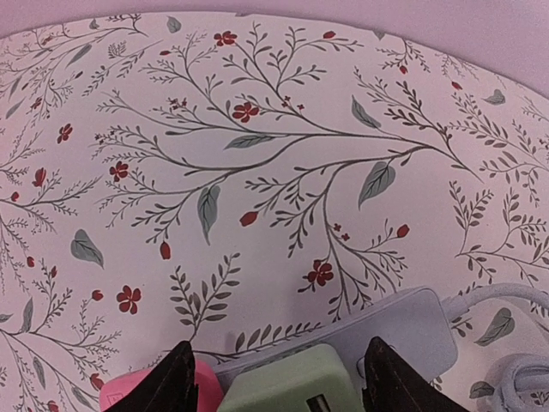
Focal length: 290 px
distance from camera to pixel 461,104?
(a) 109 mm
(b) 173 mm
(b)

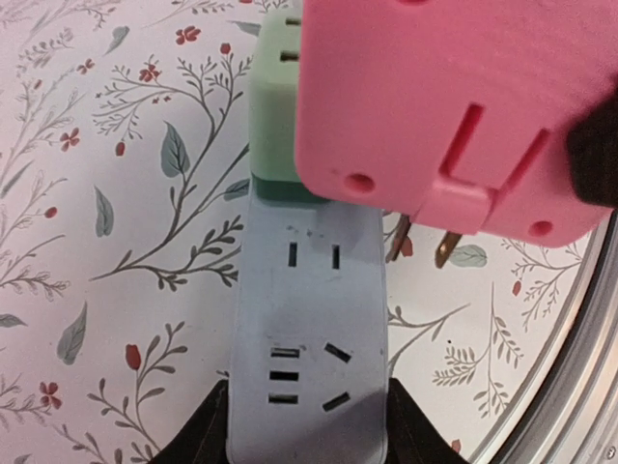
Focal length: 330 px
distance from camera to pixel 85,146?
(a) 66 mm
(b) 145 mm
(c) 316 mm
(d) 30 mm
(b)

